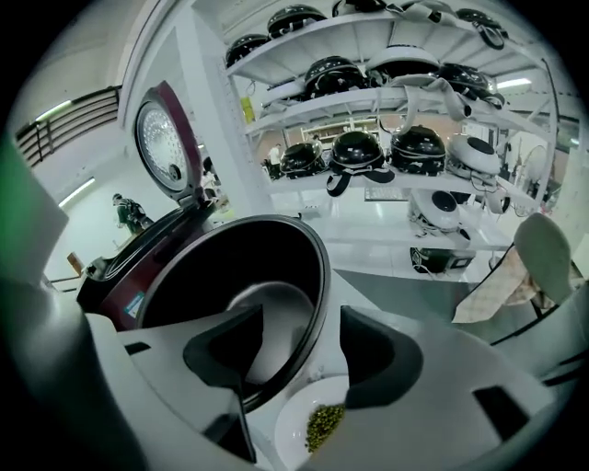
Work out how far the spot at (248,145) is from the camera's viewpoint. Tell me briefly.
Roughly 783 mm.
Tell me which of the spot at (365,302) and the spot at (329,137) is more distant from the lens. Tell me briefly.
I'd go with the spot at (329,137).
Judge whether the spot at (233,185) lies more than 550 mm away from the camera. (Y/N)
Y.
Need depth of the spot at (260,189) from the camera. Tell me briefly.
978 mm from the camera.
